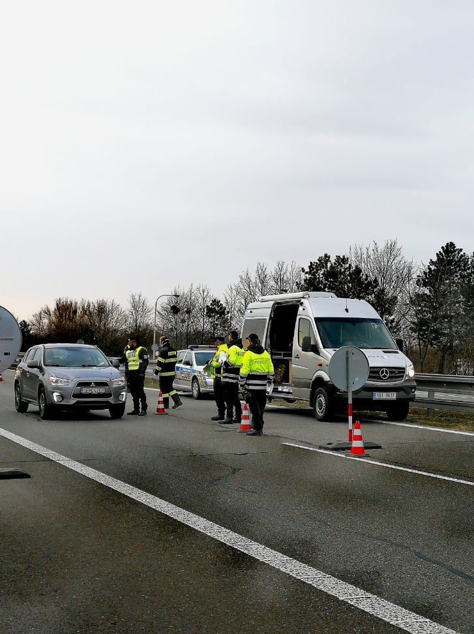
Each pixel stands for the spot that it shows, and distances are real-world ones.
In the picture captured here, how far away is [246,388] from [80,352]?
5.38m

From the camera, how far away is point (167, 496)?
8.26 m

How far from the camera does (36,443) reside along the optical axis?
42.1ft

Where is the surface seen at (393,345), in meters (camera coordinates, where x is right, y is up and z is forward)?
(3.58, -0.66, 18.77)

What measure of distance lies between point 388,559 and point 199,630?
203 centimetres

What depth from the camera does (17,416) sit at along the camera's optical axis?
18297 mm

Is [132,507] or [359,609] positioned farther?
[132,507]

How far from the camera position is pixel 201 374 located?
1025 inches

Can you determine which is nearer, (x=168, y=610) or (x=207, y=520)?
(x=168, y=610)

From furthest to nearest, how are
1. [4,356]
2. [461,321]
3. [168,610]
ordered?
[461,321], [4,356], [168,610]

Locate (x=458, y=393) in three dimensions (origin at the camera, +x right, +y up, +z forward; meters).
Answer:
(4.82, -1.67, 17.84)

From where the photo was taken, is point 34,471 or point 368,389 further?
point 368,389

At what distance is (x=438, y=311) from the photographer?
5547 centimetres

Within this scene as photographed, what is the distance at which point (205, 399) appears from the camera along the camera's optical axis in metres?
26.1

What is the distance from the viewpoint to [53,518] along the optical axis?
23.7ft

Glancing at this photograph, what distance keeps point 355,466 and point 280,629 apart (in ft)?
20.5

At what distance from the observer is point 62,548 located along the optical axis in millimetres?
6172

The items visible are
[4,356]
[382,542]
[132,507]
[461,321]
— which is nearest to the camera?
[382,542]

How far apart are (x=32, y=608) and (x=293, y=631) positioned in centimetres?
152

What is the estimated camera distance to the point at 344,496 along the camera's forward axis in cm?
836

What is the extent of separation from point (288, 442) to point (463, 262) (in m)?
60.6

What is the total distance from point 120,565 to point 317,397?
12615 millimetres

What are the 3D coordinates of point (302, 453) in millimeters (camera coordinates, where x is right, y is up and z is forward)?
(955, -1976, 11906)
